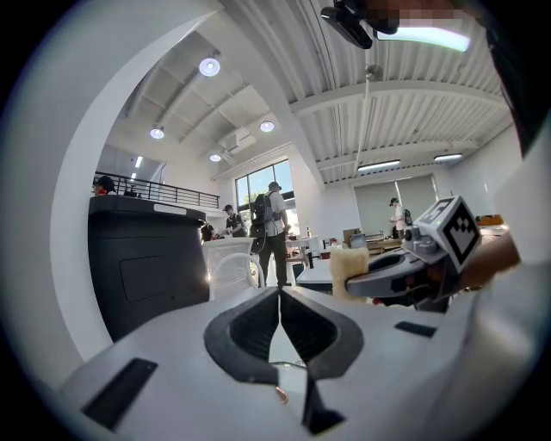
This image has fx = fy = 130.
[INFO] measured depth of the point at x=190, y=131: 4.44 m.
[INFO] measured depth of the point at x=304, y=183: 5.14 m.
[INFO] measured depth of the point at x=383, y=195: 3.97 m.
[INFO] measured depth of the point at x=310, y=180: 5.04 m.
[INFO] measured depth of the point at x=336, y=214: 4.66 m.
